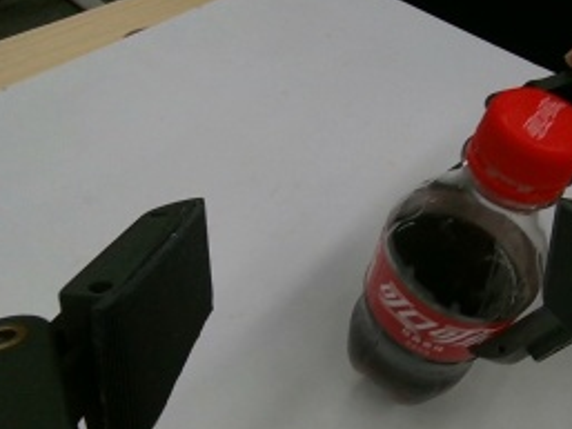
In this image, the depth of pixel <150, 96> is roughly 403 millimeters.
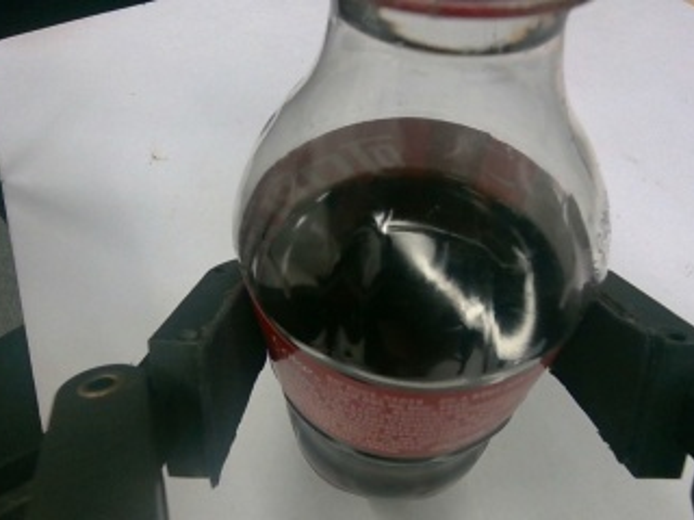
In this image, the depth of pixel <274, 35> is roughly 354 millimeters.
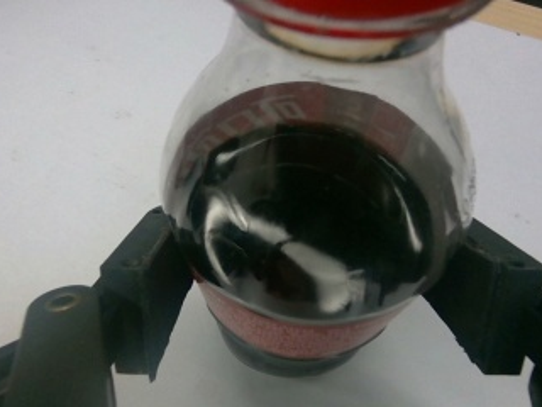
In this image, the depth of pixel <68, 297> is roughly 61 millimeters.
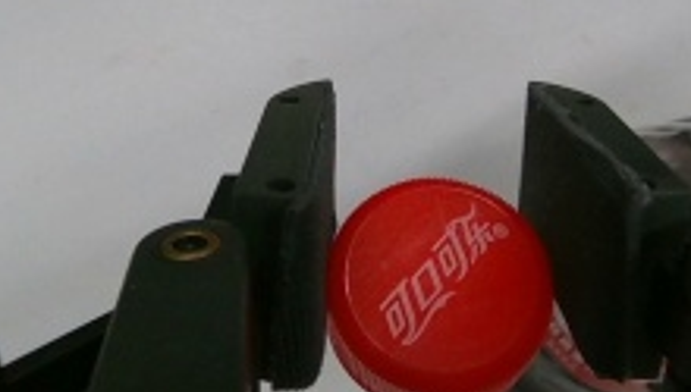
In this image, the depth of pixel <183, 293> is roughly 69 millimeters.
